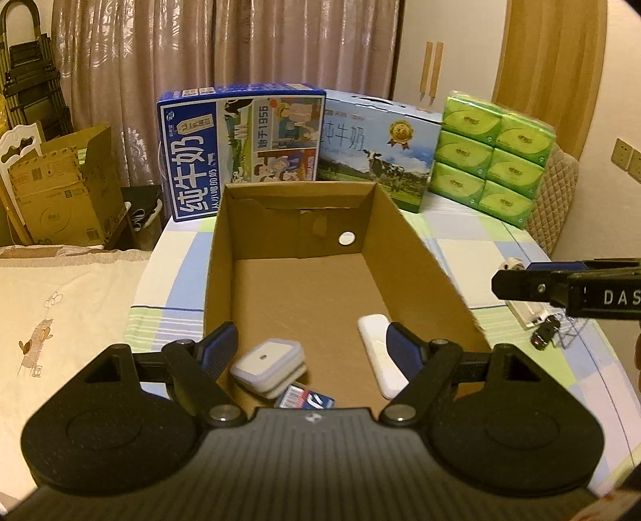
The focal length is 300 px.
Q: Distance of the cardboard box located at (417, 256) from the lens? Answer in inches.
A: 12.3 in
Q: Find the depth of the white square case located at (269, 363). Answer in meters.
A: 0.267 m
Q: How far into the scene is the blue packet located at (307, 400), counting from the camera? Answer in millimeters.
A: 258 mm
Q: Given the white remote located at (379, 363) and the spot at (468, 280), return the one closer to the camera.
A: The white remote located at (379, 363)
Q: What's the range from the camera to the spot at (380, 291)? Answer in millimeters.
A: 417 mm
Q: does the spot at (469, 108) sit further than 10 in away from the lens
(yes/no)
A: Yes
